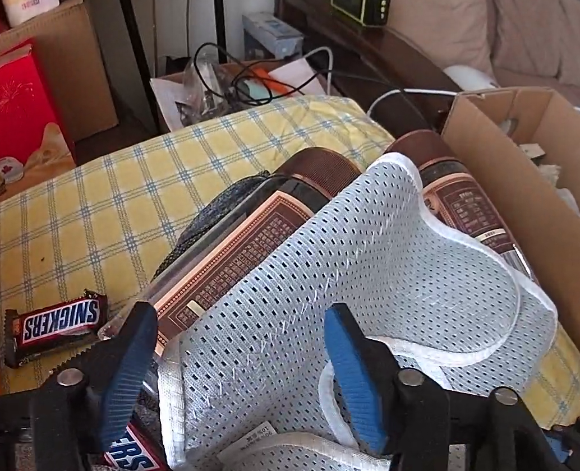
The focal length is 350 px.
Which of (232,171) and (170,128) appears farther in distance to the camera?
(170,128)

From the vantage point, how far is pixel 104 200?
0.25 metres

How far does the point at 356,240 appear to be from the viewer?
0.441ft

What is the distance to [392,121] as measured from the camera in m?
0.52

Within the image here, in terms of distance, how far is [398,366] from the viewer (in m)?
0.09

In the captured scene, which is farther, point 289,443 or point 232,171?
point 232,171

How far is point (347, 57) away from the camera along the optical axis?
610 millimetres

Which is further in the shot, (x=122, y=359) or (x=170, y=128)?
(x=170, y=128)

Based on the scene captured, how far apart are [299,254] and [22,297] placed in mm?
209

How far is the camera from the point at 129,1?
54.2 cm

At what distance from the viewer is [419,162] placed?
221 mm

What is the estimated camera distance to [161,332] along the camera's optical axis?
0.411 feet

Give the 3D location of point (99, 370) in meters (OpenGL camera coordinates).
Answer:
(-0.045, -0.034, -0.070)

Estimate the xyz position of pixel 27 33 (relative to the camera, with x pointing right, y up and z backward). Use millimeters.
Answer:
(-391, 313, -348)

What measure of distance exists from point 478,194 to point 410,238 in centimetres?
6.4

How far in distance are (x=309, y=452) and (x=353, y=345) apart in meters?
0.08

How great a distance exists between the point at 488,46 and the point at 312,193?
3.520 feet

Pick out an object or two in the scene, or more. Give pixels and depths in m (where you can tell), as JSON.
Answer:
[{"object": "yellow checked table", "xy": [109, 196], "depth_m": 0.253}, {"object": "brown carton", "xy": [575, 224]}]
